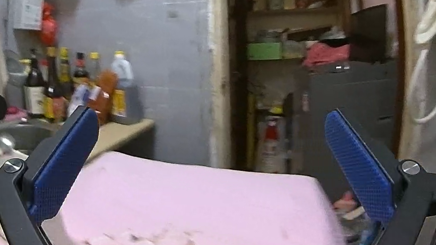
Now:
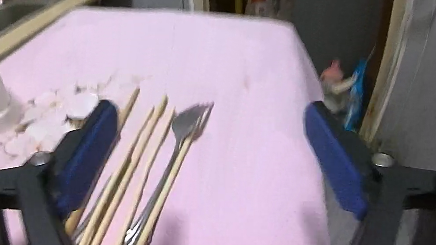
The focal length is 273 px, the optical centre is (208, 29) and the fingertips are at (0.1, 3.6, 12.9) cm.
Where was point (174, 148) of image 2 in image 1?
out of view
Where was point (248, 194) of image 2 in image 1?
out of view
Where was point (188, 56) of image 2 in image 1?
[232, 213]
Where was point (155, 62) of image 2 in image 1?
[203, 218]
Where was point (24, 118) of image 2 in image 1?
out of view
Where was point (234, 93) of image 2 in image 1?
[276, 244]
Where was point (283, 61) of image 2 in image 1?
[313, 214]
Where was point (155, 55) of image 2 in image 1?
[201, 211]
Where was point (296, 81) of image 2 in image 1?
[325, 231]
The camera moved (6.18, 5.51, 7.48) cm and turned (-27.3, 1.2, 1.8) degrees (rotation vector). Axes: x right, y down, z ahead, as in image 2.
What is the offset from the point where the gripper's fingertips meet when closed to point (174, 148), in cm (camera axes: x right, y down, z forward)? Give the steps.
Match in image 1: out of view, so can't triangulate
Estimated depth ≈ 22.6 cm
Right of the camera ≈ -3.0 cm
Down from the camera ≈ 10.7 cm
From the fingertips = (right, down, depth) − fingertips = (-3.0, 10.7, 22.6) − (0.1, 3.6, 12.9) = (-3.1, 7.1, 9.7) cm
Would the fingertips close on that exact spot? no
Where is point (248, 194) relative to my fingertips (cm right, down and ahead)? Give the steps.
Match in image 1: out of view, so can't triangulate
Estimated depth ≈ 17.7 cm
Right of the camera ≈ 3.0 cm
Down from the camera ≈ 12.5 cm
From the fingertips = (right, down, depth) − fingertips = (3.0, 12.5, 17.7) − (0.1, 3.6, 12.9) = (2.9, 8.9, 4.8) cm
Would the fingertips close on that exact spot? no
